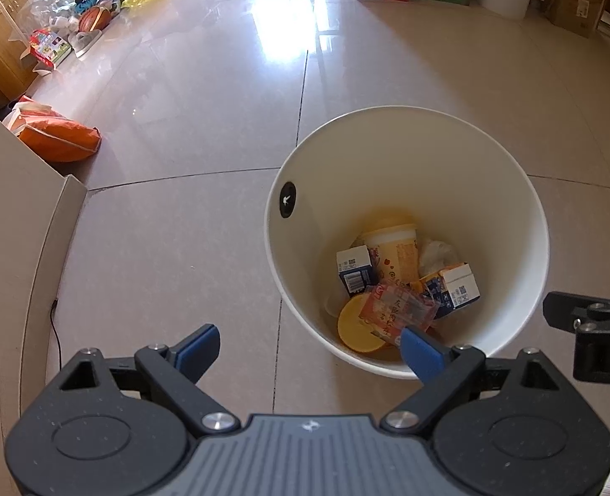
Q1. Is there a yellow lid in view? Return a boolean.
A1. true

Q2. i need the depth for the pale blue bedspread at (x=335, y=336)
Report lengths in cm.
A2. pale blue bedspread not visible

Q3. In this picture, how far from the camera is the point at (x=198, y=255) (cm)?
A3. 57.0

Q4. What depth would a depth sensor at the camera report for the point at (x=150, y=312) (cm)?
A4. 54.3

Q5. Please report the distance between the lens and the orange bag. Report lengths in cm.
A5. 61.0

